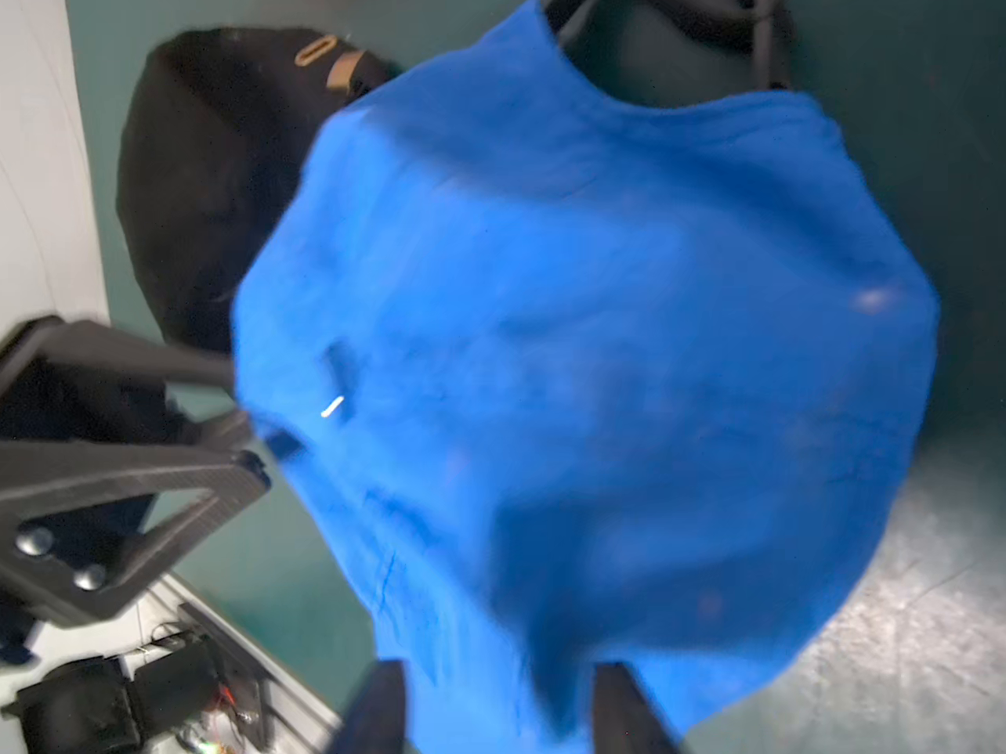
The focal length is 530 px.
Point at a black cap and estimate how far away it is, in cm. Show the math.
Pixel: (208, 178)
Edges: (139, 283), (296, 28)
Span in the image = √((296 − 139)² + (283 − 28)²) = 299 px
Actual span ≈ 14.5 cm
Distance from the camera = focal length × actual span / span in the image = 530 × 14.5 / 299 = 25.7 cm
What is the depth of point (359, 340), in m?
0.128
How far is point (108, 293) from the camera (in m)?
0.640
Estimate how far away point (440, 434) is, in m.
0.118
